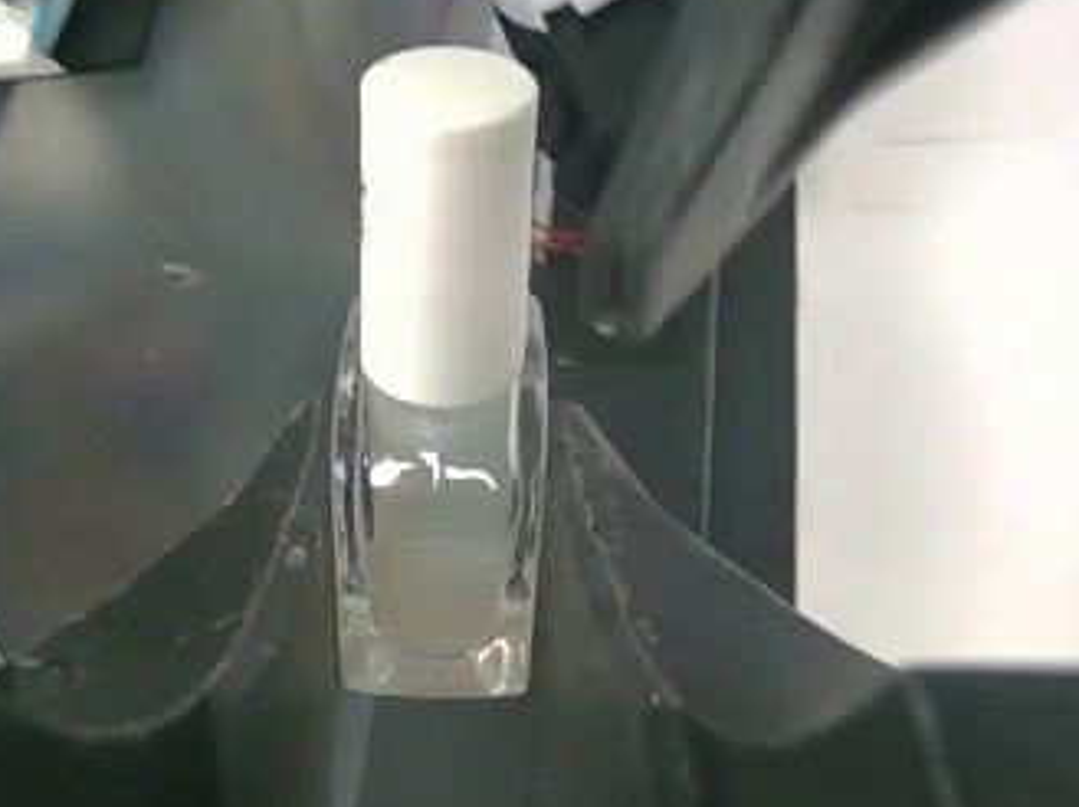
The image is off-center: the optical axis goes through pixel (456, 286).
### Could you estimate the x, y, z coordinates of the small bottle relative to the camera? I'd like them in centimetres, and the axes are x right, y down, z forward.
(-0.1, 0.9, 11.6)

